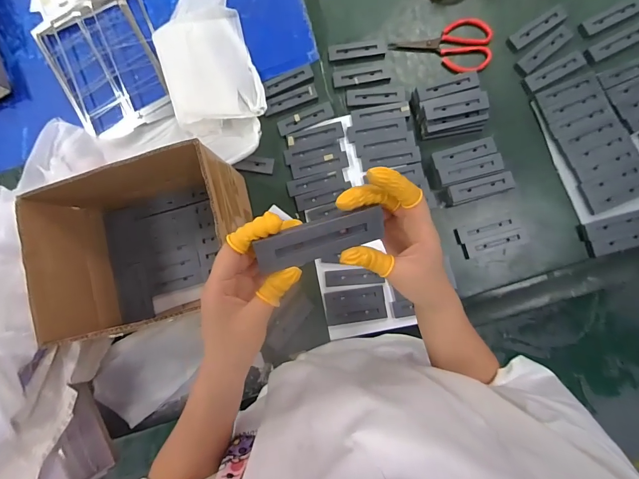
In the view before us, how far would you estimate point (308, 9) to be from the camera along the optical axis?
2.295 ft

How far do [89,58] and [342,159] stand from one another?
575 mm

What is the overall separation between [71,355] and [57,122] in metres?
0.43

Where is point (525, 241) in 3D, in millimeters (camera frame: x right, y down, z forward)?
(368, 4, 625)

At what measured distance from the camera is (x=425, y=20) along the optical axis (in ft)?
2.20

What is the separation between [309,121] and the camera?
67.7 centimetres

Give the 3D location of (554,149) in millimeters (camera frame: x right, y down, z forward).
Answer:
(418, -161, 624)

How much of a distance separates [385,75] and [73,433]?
85.4cm

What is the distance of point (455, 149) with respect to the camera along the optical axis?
24.46 inches

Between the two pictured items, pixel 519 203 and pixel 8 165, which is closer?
pixel 519 203

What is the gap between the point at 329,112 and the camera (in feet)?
2.21

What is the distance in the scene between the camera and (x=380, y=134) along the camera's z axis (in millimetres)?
665

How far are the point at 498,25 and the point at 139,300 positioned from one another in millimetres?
849

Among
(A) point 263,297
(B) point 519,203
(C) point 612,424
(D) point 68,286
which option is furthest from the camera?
(C) point 612,424

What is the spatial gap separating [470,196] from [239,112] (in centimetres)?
45.4

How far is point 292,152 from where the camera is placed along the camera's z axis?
675 millimetres

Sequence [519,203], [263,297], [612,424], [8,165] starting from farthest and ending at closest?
[612,424] > [8,165] > [519,203] > [263,297]

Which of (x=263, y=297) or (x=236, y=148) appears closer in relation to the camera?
(x=263, y=297)

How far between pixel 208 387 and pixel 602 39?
843 millimetres

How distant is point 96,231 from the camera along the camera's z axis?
0.65 metres

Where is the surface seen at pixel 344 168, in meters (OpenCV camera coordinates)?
(0.048, -0.136, 0.668)

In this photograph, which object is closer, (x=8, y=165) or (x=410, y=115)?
(x=410, y=115)

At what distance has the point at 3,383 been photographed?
21.38 inches
